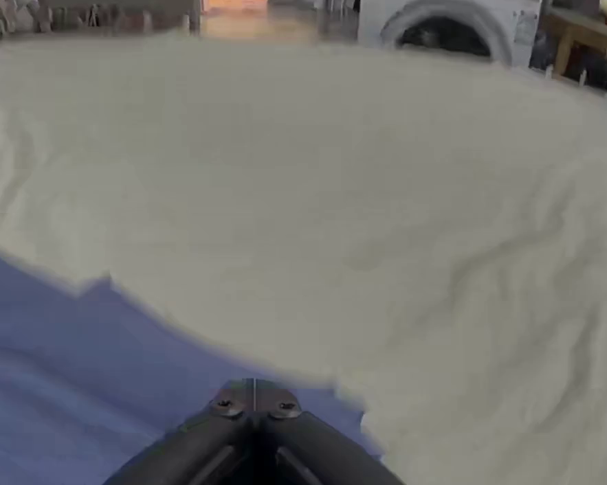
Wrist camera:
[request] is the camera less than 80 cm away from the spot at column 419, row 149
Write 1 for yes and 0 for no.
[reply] 1
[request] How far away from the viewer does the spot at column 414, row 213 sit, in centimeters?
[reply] The camera is 29.9 cm from the spot at column 414, row 213.
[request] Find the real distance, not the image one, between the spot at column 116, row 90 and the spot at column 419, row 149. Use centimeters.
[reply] Approximately 42.2 cm.
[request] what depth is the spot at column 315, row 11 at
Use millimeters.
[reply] It's roughly 5231 mm from the lens.
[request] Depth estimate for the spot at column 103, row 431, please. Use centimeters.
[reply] Approximately 14.4 cm.
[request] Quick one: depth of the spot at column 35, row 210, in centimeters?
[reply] It's roughly 26.4 cm from the lens.
